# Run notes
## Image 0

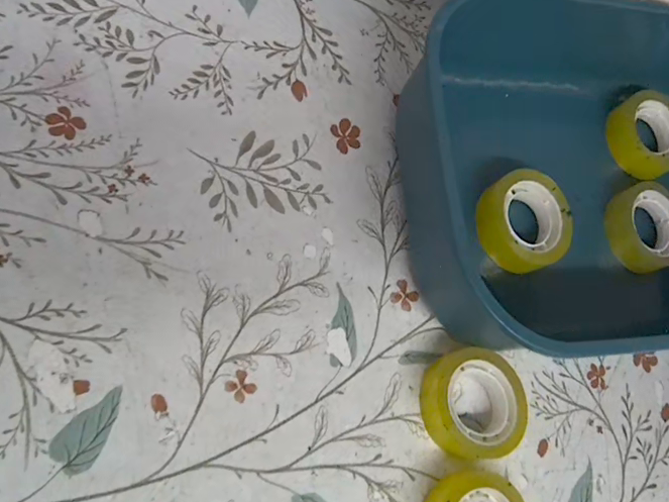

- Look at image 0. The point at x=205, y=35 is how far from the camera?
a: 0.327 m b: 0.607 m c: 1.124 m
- a
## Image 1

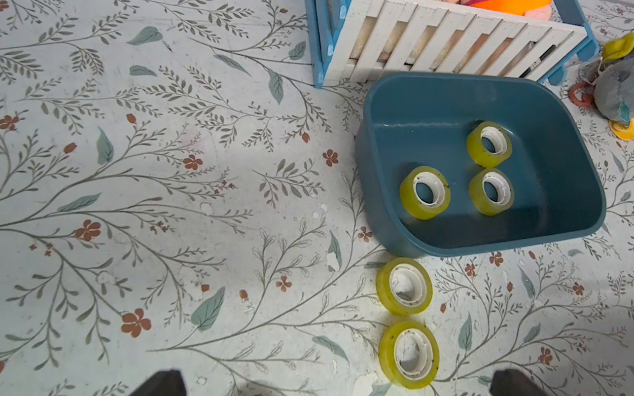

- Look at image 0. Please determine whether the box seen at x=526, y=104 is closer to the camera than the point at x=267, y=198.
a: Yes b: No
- b
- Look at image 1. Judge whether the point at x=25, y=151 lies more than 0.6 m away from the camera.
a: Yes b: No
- b
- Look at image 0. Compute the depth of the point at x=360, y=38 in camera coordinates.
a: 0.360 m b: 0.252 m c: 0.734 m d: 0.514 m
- a
